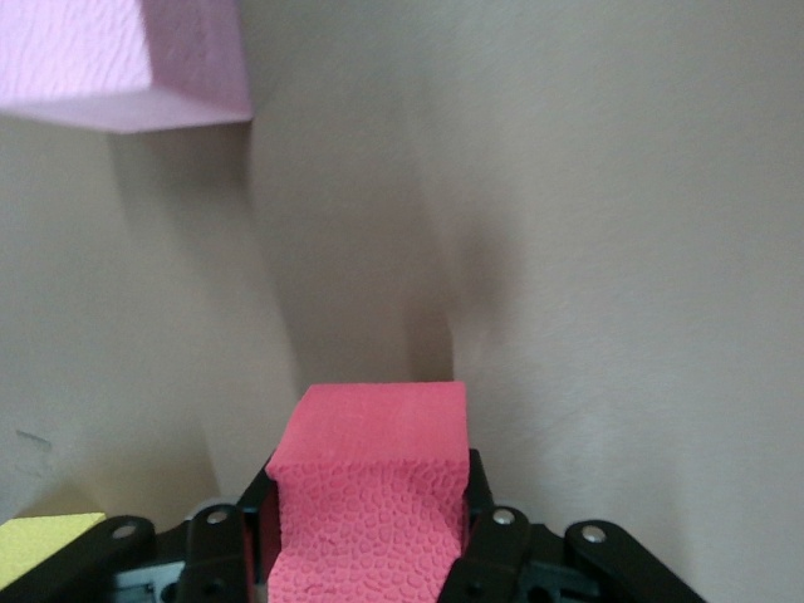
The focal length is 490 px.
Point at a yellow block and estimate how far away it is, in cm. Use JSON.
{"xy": [29, 539], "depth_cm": 24.3}
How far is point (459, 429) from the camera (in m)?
0.138
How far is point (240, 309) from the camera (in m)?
0.217
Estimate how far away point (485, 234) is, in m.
0.194
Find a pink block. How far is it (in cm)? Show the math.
Location: (369, 464)
Endpoints: (279, 492), (462, 492)
Size in pixels = 462 - 279 = 183 px
Real size ~ 4.7 cm
Depth = focal length * real size / size in pixels = 490 * 4.7 / 183 = 12.6 cm
